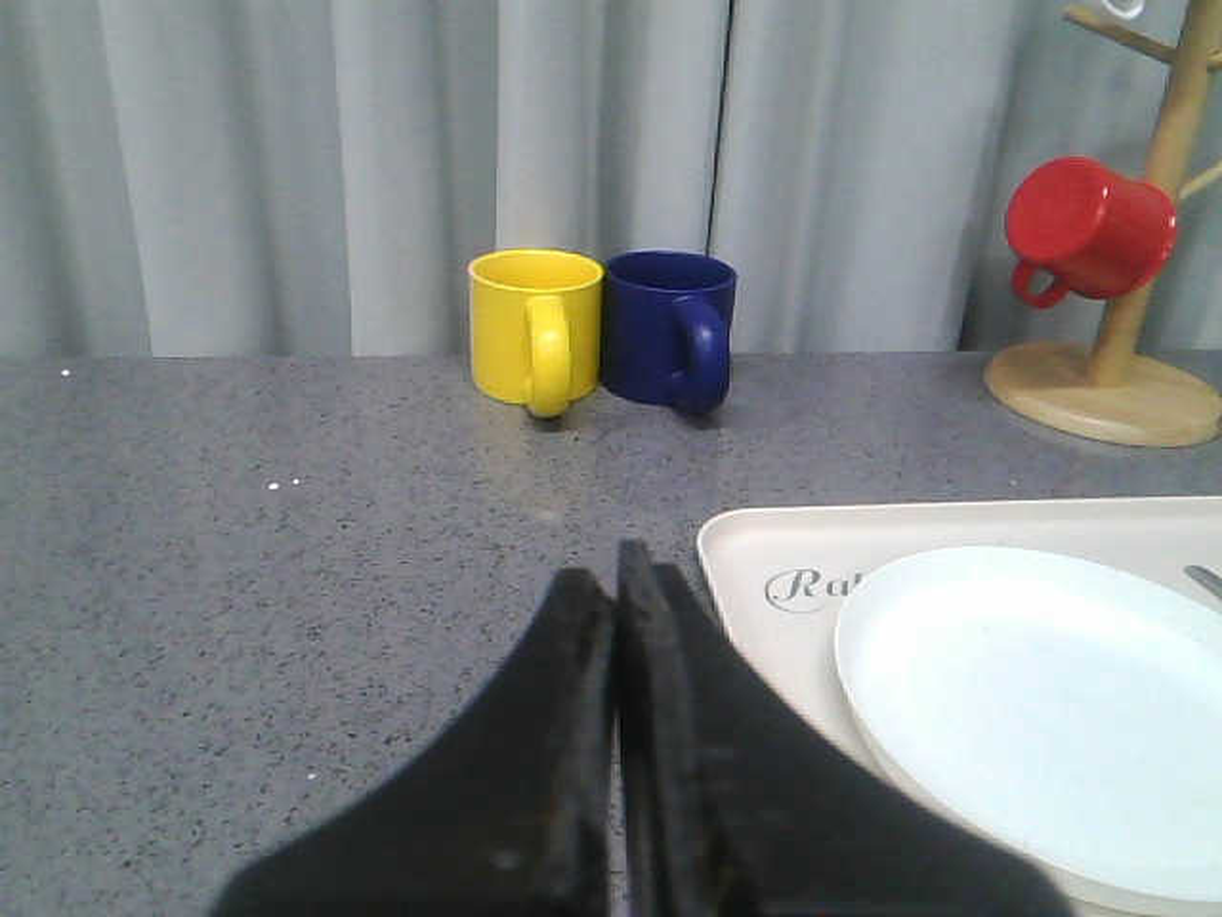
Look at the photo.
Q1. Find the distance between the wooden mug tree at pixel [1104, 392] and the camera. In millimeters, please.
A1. 635 millimeters

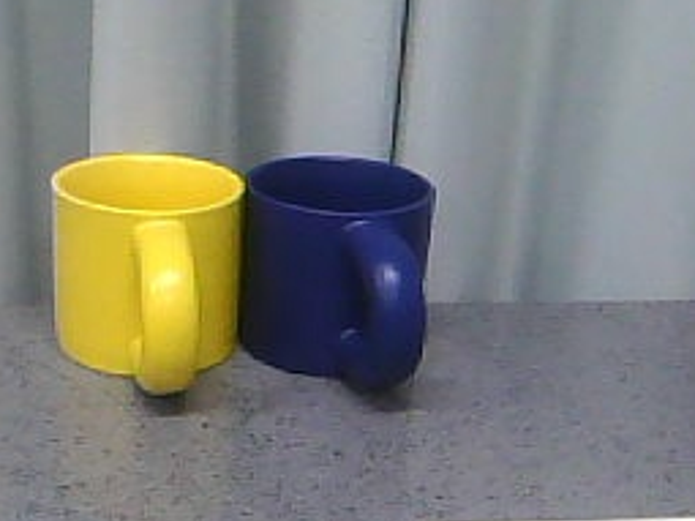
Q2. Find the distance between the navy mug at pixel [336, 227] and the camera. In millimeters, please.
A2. 579 millimeters

